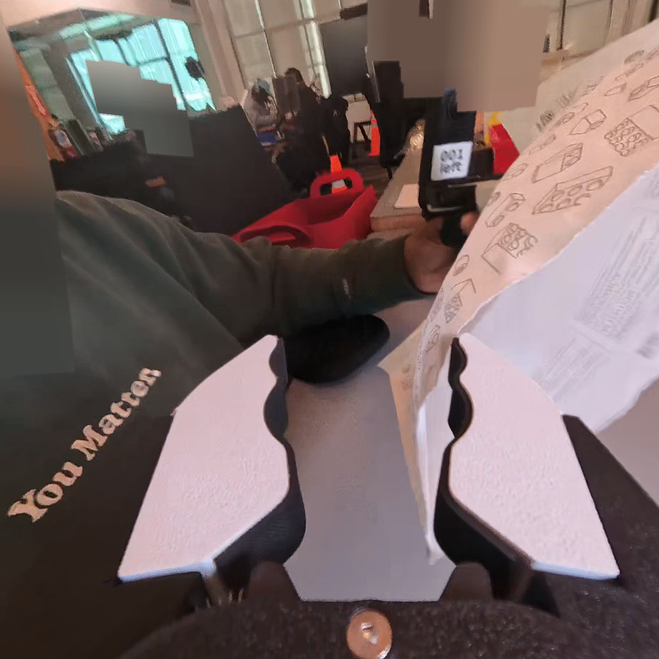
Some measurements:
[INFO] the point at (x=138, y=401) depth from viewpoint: 31.3 centimeters
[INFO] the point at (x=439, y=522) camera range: 7.1 centimeters
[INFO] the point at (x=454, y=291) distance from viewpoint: 14.4 centimeters
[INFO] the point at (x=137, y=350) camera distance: 33.6 centimeters
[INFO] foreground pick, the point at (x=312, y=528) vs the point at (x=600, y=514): the point at (x=600, y=514)
